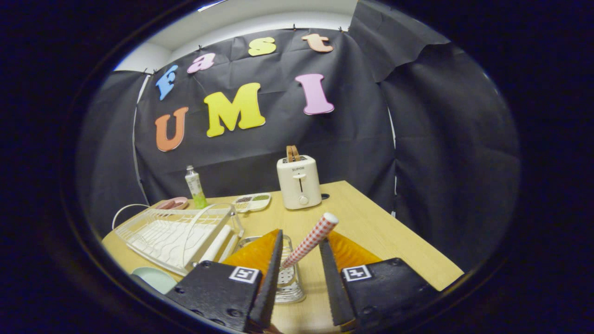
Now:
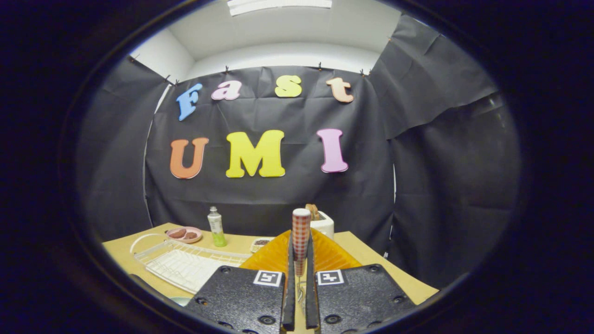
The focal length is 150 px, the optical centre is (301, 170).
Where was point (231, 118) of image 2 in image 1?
[207, 83]
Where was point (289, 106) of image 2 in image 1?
[264, 62]
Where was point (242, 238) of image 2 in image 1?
[226, 198]
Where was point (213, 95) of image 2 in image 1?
[189, 70]
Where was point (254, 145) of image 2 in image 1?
[231, 101]
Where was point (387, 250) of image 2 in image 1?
[394, 208]
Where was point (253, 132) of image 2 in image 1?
[229, 90]
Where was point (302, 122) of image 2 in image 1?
[279, 73]
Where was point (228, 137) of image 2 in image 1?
[205, 100]
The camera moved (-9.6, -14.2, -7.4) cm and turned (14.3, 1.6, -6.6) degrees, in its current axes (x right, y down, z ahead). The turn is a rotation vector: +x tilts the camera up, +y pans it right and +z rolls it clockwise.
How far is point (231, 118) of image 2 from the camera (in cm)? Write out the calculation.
Same point in image 1: (207, 83)
Lens distortion: too large to triangulate
Depth by eye: about 87.6 cm
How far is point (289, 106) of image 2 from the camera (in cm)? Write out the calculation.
Same point in image 1: (264, 62)
Lens distortion: too large to triangulate
Depth by eye: about 94.6 cm
